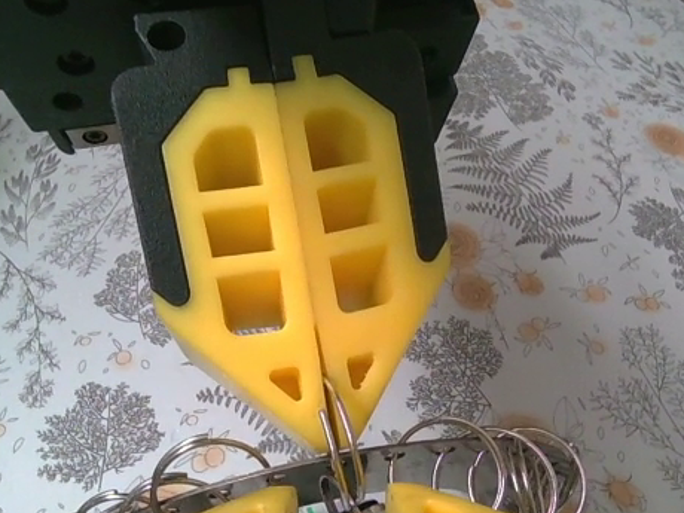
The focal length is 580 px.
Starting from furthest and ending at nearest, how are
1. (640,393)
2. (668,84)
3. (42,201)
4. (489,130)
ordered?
(668,84) → (489,130) → (42,201) → (640,393)

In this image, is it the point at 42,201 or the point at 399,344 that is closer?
the point at 399,344

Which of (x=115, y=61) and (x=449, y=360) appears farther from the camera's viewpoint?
(x=449, y=360)

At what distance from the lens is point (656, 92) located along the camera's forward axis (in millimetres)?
541

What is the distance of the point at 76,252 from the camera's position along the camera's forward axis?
1.226 ft

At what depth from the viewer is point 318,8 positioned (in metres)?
0.101

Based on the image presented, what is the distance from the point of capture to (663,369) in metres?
0.350

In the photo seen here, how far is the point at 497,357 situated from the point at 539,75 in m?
0.314

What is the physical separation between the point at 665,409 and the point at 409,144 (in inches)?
12.20

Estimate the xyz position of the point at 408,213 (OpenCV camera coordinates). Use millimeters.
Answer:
(11, -7, 101)

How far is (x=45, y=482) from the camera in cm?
28.0

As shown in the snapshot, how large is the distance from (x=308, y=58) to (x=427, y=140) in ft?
0.081

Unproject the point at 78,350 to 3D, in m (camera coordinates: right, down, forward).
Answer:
(-0.152, 0.054, 0.328)

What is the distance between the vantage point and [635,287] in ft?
1.277

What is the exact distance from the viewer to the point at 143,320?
0.345 meters

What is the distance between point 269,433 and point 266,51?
0.244 m

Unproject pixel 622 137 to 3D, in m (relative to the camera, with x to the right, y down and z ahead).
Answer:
(0.235, -0.099, 0.494)

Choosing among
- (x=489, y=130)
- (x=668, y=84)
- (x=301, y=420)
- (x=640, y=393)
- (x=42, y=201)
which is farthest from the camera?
(x=668, y=84)

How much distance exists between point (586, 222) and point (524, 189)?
2.01 inches

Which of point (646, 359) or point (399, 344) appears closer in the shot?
point (399, 344)

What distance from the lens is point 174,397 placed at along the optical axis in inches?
12.38

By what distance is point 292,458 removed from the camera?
0.298 m

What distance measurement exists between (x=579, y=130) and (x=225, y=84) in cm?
46.1
